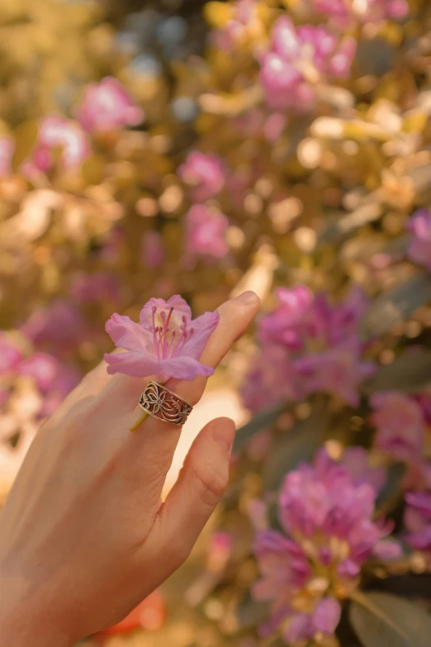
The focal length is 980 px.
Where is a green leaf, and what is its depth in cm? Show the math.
Position in the image: (295, 447)
Edge pixels: (263, 487), (326, 406)
Apparent size = sqrt((326 - 263)^2 + (487 - 406)^2) = 103 px
Physical size ≈ 6.8 cm
Distance = focal length * physical size / apparent size = 980 * 6.8 / 103 = 64.7 cm
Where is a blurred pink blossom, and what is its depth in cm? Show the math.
Position in the image: (310, 348)
Edge pixels: (248, 406), (365, 297)
Apparent size = sqrt((365 - 248)^2 + (406 - 297)^2) = 160 px
Physical size ≈ 10.5 cm
Distance = focal length * physical size / apparent size = 980 * 10.5 / 160 = 64.3 cm
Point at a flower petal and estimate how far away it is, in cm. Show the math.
Position in the image: (132, 363)
Edge pixels: (105, 360), (159, 367)
Apparent size = sqrt((159 - 105)^2 + (367 - 360)^2) = 54 px
Physical size ≈ 2.3 cm
Distance = focal length * physical size / apparent size = 980 * 2.3 / 54 = 41.7 cm
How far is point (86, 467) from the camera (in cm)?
44.7
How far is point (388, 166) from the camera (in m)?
0.705
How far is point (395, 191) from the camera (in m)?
0.679
